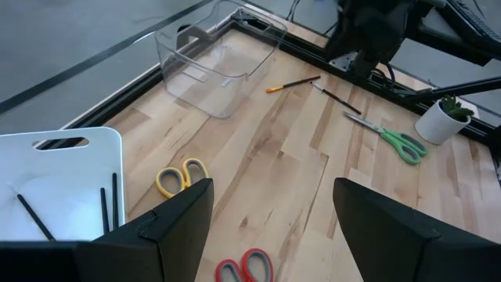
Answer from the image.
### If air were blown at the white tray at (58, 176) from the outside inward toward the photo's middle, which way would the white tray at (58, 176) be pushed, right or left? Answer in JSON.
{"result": "right"}

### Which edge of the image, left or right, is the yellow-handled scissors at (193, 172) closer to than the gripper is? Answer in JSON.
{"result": "left"}

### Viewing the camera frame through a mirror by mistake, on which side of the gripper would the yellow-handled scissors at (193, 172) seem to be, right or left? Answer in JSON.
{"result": "right"}

